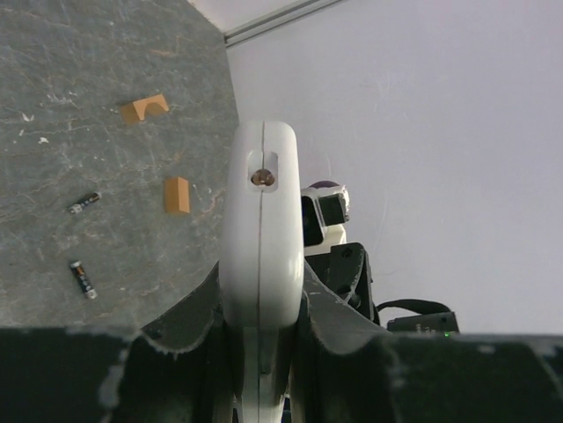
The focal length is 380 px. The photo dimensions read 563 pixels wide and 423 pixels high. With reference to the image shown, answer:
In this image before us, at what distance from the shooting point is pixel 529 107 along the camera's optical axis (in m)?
0.72

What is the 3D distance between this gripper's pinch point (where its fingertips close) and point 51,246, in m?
0.30

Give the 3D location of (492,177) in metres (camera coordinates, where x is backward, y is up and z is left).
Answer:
(-0.740, 0.065, -0.405)

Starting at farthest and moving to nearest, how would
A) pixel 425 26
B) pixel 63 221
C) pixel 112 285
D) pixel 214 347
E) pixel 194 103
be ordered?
pixel 425 26
pixel 194 103
pixel 112 285
pixel 63 221
pixel 214 347

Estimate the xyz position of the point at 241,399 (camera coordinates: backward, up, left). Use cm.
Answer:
(-10.4, -5.2, 1.1)

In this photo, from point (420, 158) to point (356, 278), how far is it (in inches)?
24.33

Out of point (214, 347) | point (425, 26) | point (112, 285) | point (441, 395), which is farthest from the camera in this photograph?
point (425, 26)

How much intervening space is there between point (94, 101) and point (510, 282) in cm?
76.4

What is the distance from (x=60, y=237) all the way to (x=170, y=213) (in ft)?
0.61

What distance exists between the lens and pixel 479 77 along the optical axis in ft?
2.46

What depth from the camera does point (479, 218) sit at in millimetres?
745

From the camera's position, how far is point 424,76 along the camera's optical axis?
2.567 feet

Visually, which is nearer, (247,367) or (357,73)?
(247,367)

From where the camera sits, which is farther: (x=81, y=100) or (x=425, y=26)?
(x=425, y=26)

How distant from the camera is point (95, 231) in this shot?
407 mm

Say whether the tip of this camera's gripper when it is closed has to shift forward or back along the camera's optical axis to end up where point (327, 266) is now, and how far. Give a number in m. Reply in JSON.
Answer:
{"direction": "forward", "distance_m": 0.106}

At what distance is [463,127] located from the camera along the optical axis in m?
0.76

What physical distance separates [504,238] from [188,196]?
59.3 centimetres

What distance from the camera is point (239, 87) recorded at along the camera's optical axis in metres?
0.92

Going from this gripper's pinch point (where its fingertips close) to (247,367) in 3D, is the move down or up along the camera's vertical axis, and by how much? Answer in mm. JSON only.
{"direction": "down", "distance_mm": 19}

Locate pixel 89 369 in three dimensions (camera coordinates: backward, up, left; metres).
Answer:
(-0.032, -0.014, 0.017)

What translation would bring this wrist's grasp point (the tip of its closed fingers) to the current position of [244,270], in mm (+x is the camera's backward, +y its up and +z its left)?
(70, 7, 0)

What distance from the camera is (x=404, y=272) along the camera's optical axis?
0.79 m

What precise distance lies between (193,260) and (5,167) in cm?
29.1

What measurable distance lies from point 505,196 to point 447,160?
0.410ft

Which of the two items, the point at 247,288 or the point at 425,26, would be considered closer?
the point at 247,288

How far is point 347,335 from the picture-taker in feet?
0.27
